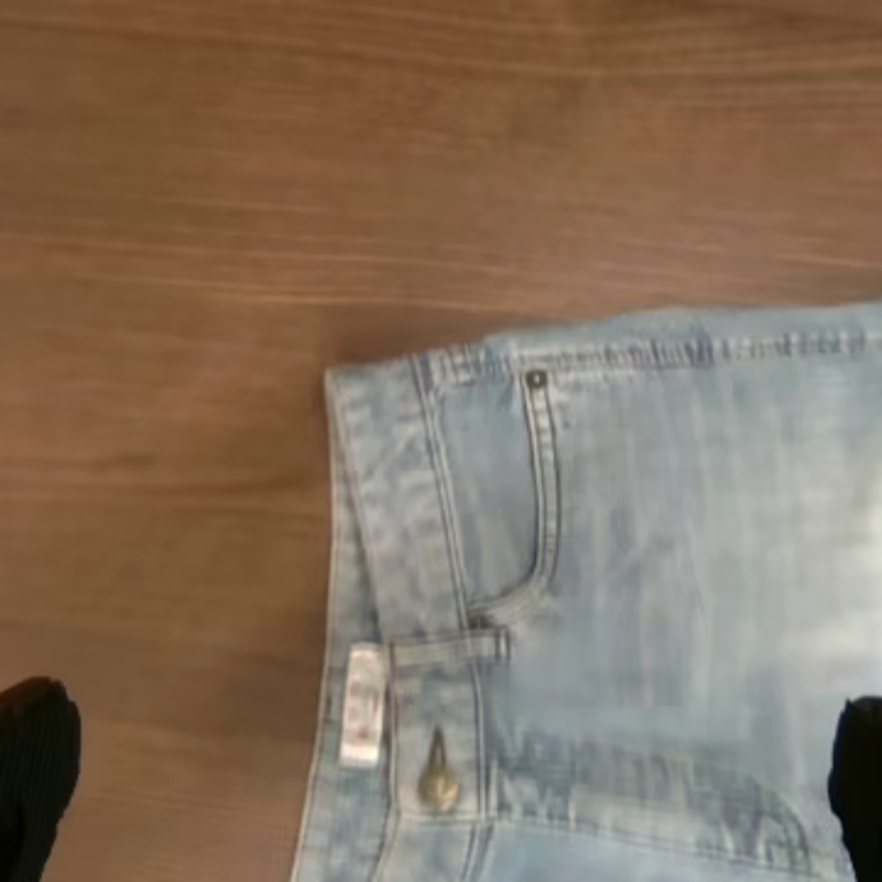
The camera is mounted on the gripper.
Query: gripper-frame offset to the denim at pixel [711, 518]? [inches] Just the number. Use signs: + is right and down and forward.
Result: (4.6, 4.7, 9.6)
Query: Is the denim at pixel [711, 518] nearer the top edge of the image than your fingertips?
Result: yes
